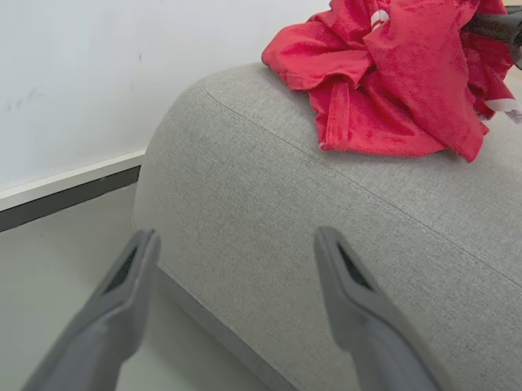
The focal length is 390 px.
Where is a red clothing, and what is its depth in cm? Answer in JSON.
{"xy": [400, 80], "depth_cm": 33.2}
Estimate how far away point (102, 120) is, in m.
0.622
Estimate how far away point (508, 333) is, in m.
0.276
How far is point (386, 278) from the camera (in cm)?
31.0
